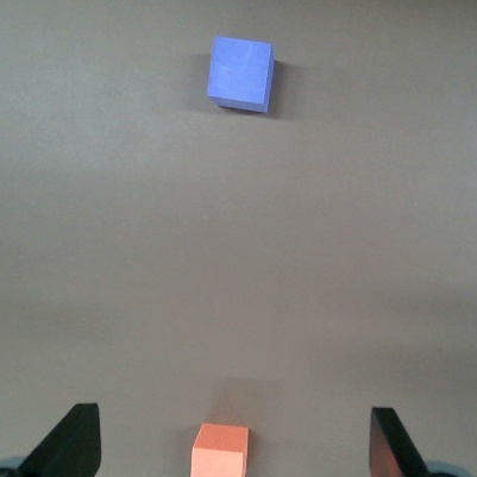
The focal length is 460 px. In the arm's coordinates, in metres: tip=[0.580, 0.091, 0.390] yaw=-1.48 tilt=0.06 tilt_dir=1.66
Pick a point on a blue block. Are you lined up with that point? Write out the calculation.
Blue block: at (240, 73)
Spot straight below the gripper: (278, 259)
Offset right in the picture ≈ -0.034 m
Offset up in the picture ≈ 0.202 m
Picture right, in the arm's axes = (cos(yaw), sin(yaw)) = (cos(-1.48), sin(-1.48)) = (0.091, -0.996)
Picture up, in the arm's axes = (-sin(yaw), cos(yaw)) = (0.996, 0.091)
Move = offset right · picture right + offset up · picture up = -0.034 · (0.091, -0.996) + 0.202 · (0.996, 0.091) = (0.198, 0.052) m
Goal = tip + move = (0.580, 0.091) + (0.198, 0.052) = (0.778, 0.143) m
Distance to move = √(0.198² + 0.052²) = 0.205 m
Lined up (within 0.02 m)? 0.205 ≥ 0.02, so no
